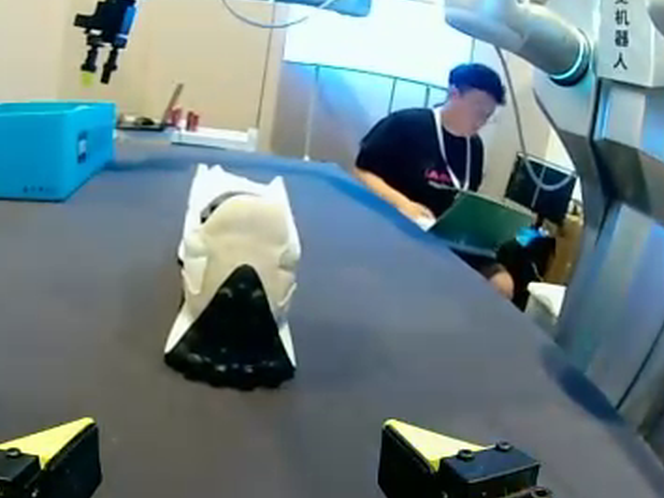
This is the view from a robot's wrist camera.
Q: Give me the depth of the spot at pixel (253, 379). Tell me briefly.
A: Close to 25.0 centimetres.
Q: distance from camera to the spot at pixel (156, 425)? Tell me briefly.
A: Approximately 19.7 centimetres.
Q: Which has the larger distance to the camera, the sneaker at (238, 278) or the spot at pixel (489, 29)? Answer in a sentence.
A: The spot at pixel (489, 29) lies farther out.
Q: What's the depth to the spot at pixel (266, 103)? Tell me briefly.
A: Somewhere near 243.4 centimetres.
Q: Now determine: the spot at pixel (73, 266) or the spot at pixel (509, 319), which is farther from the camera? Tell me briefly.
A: Farther: the spot at pixel (509, 319)
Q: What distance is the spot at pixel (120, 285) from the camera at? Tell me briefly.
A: 32.7 centimetres from the camera.
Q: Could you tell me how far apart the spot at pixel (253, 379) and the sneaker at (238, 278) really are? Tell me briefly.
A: approx 7.4 centimetres
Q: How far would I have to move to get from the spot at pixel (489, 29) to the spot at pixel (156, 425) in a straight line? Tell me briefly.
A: Around 66.7 centimetres, point to point.
